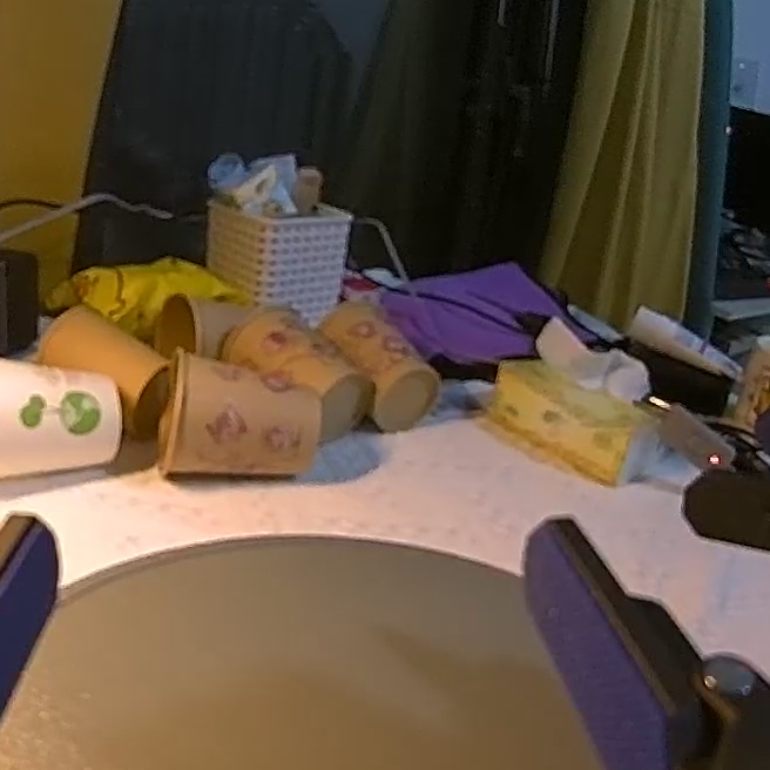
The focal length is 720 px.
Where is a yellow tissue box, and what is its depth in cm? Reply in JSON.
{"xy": [593, 432], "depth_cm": 46.3}
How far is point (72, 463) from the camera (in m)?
0.389
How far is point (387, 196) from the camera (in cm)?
132.5
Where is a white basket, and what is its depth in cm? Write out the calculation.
Pixel: (286, 263)
Opposite edges: (207, 260), (346, 266)
Apparent span = √((346 - 207)² + (266 - 260)²) = 139 px
True span ≈ 12.4 cm
Depth = focal length × true span / apparent span = 720 × 12.4 / 139 = 64.2 cm
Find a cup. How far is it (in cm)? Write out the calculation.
Pixel: (26, 416)
Opposite edges: (38, 474), (41, 367)
Apparent span = √((41 - 38)² + (474 - 367)²) = 107 px
True span ≈ 5.9 cm
Depth = focal length × true span / apparent span = 720 × 5.9 / 107 = 39.7 cm
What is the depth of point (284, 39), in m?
1.125
